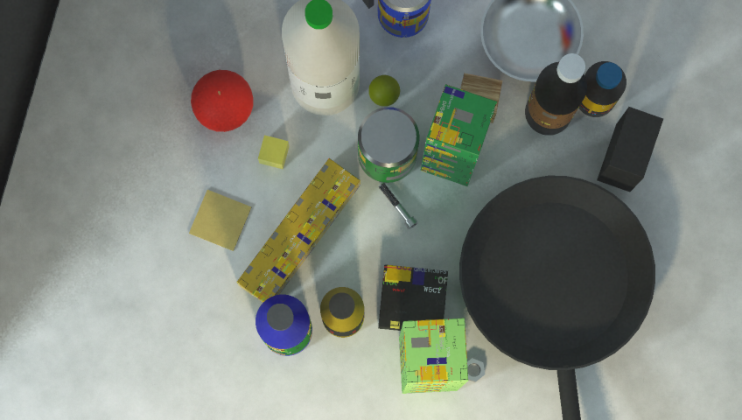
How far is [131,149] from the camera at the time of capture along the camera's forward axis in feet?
6.621

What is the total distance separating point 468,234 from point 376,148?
0.527 feet

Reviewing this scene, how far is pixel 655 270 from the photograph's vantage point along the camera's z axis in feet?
6.551

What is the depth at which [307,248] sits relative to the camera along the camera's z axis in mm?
1962

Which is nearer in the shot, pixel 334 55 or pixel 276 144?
pixel 334 55

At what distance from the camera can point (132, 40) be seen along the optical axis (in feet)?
6.697

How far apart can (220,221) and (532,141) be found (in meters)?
0.407

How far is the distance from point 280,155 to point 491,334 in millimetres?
342

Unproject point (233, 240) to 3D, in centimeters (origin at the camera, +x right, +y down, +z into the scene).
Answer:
(-17.2, 3.8, 199.6)

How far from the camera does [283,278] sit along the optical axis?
1.956m

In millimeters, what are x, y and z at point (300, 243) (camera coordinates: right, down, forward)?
(-86, 41, 1963)

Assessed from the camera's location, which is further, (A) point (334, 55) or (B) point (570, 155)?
(B) point (570, 155)

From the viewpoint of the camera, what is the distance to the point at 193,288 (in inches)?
78.34

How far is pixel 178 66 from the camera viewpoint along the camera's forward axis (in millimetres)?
2036

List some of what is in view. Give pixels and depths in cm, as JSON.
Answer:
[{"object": "tile", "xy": [220, 220], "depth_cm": 200.0}, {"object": "pan", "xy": [557, 276], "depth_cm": 199.1}]

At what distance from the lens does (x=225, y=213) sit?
200.1cm

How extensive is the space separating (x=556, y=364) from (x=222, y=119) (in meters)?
0.506
